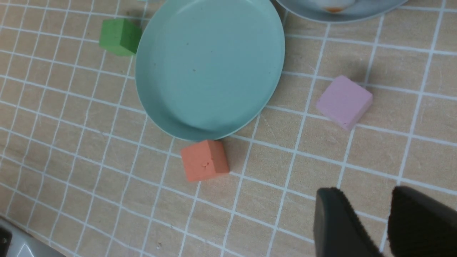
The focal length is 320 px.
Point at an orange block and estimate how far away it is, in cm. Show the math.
Position in the image: (202, 155)
Edge pixels: (184, 166), (224, 154)
Size in pixels = sqrt((224 - 184)**2 + (166 - 154)**2) = 42 px
Actual size ~ 4.6 cm
Distance from the camera = focal length * actual size / size in pixels = 320 * 4.6 / 42 = 35.0 cm
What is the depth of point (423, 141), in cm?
28.9
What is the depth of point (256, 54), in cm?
35.8
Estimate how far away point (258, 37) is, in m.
0.359
